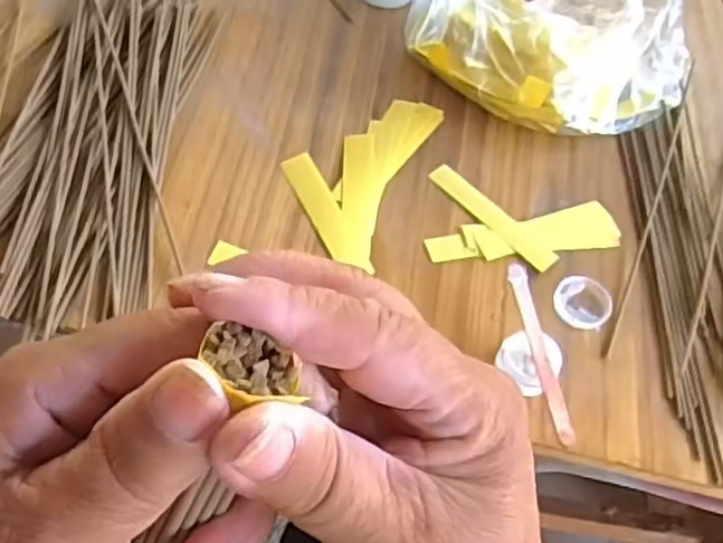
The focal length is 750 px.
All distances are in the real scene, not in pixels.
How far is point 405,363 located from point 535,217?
41.2 cm

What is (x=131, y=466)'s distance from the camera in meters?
0.145

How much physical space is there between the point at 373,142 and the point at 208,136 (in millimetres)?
125

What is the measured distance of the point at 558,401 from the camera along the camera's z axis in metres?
0.446

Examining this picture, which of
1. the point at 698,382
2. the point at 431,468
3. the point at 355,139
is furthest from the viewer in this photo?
the point at 355,139

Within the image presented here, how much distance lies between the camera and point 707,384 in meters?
0.495

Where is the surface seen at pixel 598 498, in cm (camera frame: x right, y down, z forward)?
(20.1, 19.3, 65.3)

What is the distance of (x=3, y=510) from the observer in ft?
0.482

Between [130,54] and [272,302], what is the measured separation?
46.9 centimetres

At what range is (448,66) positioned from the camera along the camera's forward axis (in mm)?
588

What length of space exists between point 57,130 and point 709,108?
533 millimetres

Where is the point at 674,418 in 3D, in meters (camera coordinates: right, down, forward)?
(0.195, 0.092, 0.481)

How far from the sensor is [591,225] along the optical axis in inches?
21.95

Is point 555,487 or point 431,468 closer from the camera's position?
point 431,468

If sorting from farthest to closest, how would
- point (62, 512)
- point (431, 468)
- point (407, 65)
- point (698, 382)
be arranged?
point (407, 65) > point (698, 382) > point (431, 468) > point (62, 512)

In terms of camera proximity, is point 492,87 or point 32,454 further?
point 492,87

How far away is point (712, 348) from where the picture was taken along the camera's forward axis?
51.0 cm

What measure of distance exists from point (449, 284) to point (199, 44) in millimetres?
283

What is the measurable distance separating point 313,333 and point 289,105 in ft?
1.461

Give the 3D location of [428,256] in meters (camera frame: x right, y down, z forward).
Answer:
(0.046, -0.011, 0.520)

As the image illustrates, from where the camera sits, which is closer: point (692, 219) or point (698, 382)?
point (698, 382)

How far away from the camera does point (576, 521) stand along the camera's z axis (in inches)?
26.78

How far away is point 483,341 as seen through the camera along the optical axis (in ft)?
1.606
